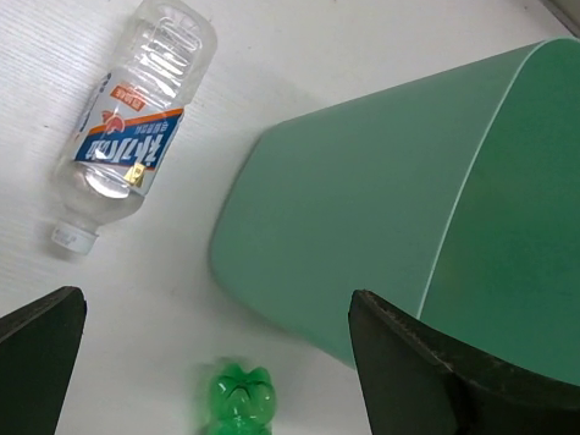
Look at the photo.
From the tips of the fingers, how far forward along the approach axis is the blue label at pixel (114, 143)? 18.2 cm
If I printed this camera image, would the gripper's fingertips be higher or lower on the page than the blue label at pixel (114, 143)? Lower
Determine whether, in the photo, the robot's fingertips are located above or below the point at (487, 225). Below
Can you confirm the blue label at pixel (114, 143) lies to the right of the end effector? No
